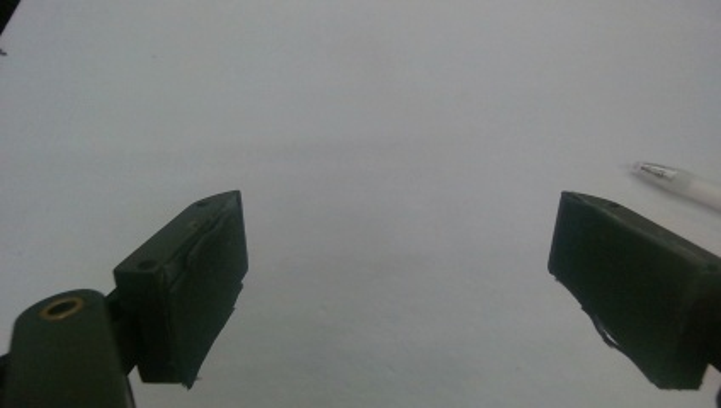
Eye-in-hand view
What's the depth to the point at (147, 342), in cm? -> 6.5 centimeters.
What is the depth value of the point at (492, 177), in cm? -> 17.6 centimeters.
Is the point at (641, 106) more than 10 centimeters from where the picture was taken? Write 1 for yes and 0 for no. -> 1
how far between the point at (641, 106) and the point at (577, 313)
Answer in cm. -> 14.9 centimeters.
